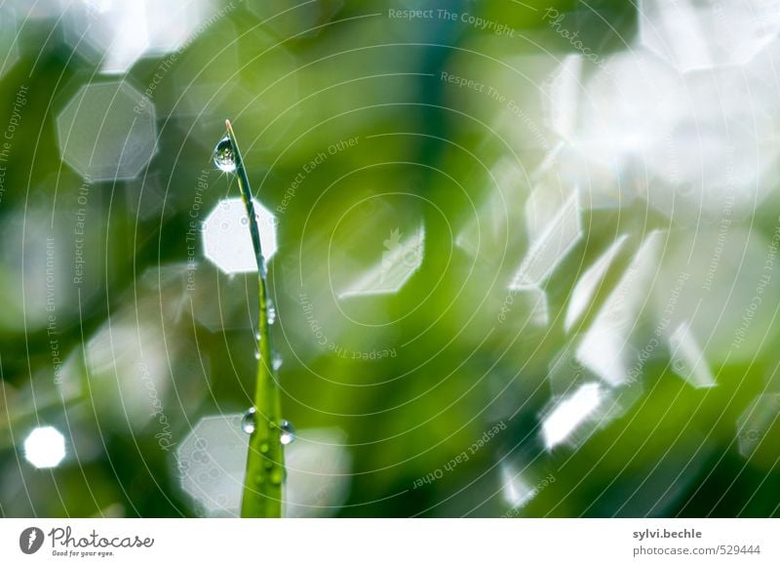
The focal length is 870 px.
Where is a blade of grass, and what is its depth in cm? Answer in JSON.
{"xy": [263, 389], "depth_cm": 7.2}
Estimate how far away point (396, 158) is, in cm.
7.2
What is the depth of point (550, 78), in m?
0.07
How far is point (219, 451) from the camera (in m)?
0.07
